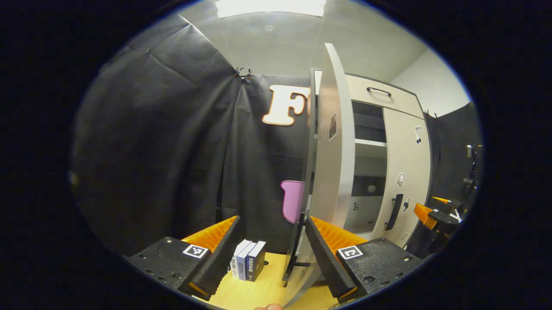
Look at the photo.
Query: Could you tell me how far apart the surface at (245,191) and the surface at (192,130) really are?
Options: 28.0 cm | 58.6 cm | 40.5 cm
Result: 40.5 cm
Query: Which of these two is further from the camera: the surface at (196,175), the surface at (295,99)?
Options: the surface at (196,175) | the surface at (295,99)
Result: the surface at (295,99)
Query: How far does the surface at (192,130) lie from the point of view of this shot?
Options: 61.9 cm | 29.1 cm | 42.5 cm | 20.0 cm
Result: 42.5 cm
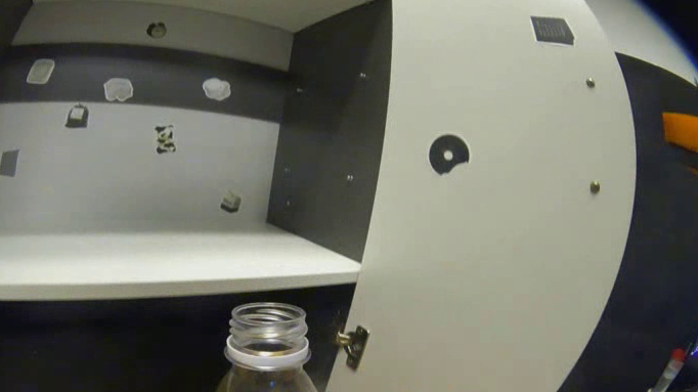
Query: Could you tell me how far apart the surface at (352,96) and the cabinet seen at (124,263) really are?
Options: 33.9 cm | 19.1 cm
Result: 33.9 cm
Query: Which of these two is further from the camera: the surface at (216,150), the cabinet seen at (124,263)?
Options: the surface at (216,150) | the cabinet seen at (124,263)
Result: the surface at (216,150)
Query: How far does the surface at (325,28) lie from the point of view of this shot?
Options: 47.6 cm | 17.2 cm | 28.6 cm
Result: 47.6 cm
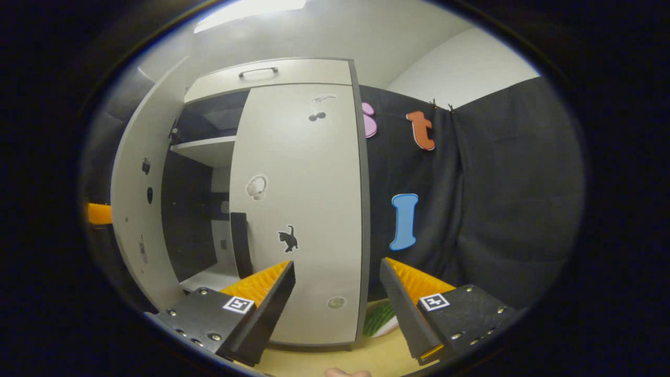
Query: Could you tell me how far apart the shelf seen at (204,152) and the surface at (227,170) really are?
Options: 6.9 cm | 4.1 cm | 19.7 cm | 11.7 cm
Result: 19.7 cm
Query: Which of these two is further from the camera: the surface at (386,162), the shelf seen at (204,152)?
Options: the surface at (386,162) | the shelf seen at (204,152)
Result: the surface at (386,162)
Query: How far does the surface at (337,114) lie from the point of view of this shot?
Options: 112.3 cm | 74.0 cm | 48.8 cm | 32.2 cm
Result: 32.2 cm
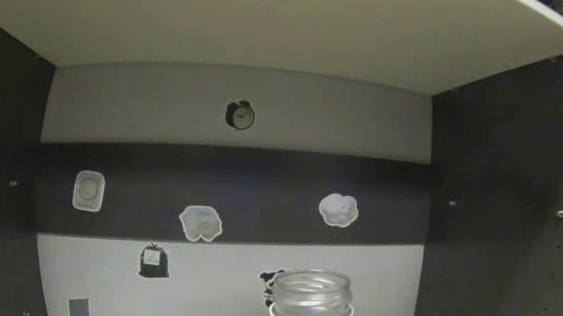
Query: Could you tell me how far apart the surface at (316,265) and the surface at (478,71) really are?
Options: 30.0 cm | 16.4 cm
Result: 30.0 cm
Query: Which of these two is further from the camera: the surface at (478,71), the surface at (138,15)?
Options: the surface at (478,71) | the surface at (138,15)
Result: the surface at (478,71)
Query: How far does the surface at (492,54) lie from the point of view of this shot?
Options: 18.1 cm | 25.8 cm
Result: 25.8 cm
